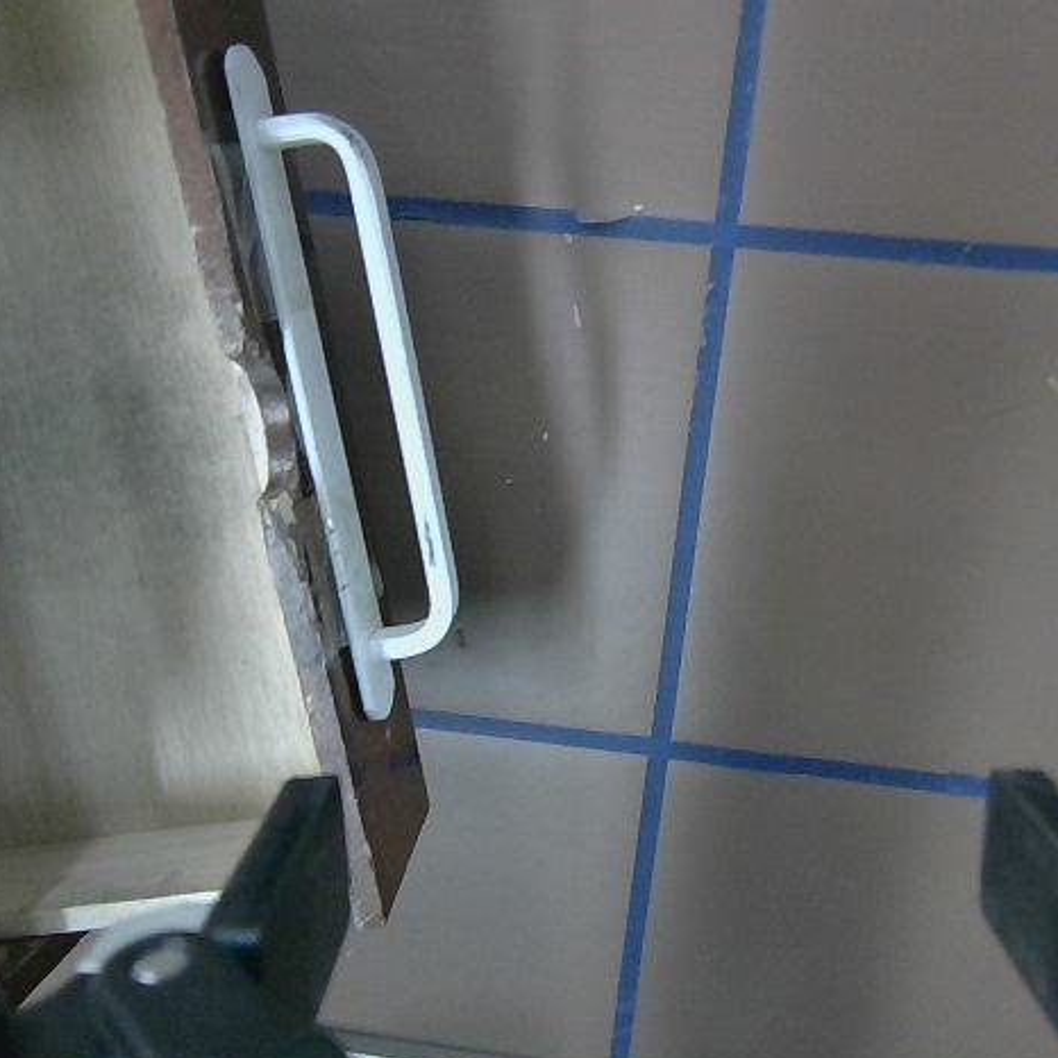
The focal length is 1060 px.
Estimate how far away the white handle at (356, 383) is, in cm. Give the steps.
Physical size ≈ 16.4 cm
Endpoints: (300, 114), (413, 654)
Apparent size = √((413 - 300)² + (654 - 114)²) = 552 px
Depth = focal length · physical size / apparent size = 1060 · 16.4 / 552 = 31.5 cm
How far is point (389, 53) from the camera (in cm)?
44.0
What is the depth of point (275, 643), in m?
0.383
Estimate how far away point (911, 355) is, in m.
0.450
